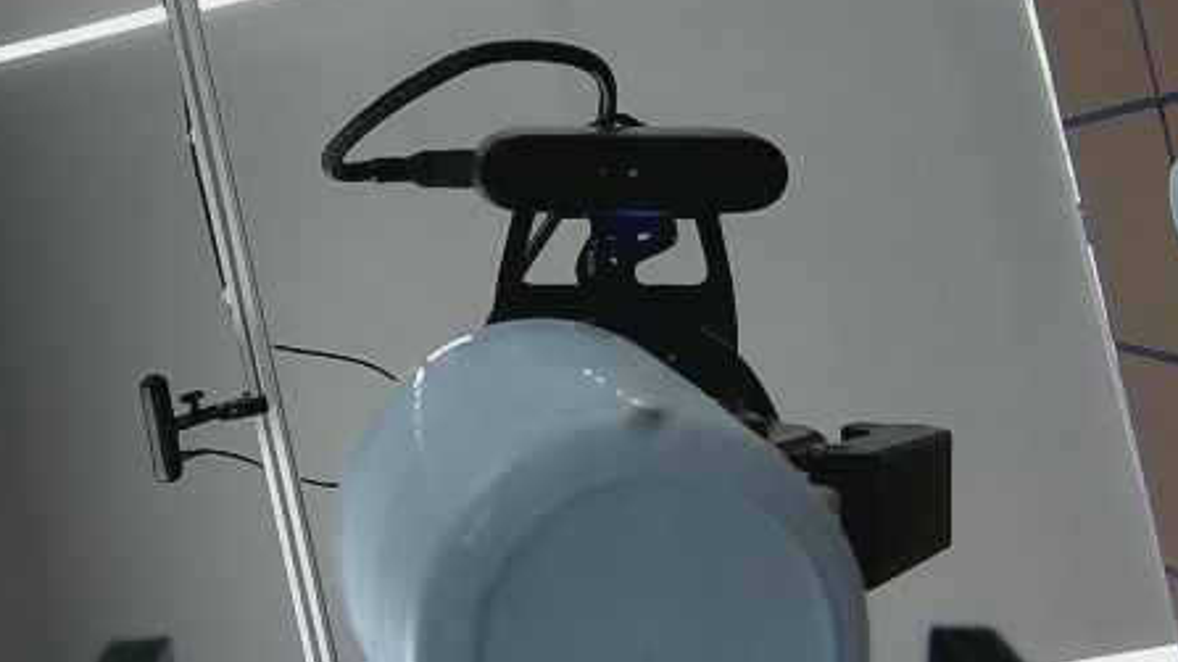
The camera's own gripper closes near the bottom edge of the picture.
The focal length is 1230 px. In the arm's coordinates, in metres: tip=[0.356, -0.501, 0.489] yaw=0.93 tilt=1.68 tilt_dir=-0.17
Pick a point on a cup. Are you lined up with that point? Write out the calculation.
Cup: at (607, 644)
Going straight down, the gripper lands: right of the image
Error right in the image ≈ 0.021 m, ignoring height (the point only appears left of the landing spot because of the viewpoint)
Error up in the image ≈ -0.017 m
Image right, in the arm's axes = (cos(yaw), sin(yaw)) = (cos(0.93), sin(0.93)) = (0.598, 0.802)
Image up, in the arm's axes = (-sin(yaw), cos(yaw)) = (-0.802, 0.598)
Move = error right × image right + error up × image up = 0.021 × (0.598, 0.802) + (-0.017) × (-0.802, 0.598) = (0.026, 0.007) m
New position = tip + move = (0.356, -0.501) + (0.026, 0.007) = (0.382, -0.494) m
Length of the move = √(0.026² + 0.007²) = 0.027 m
Lined up (within 0.02 m)? 0.027 ≥ 0.02, so no
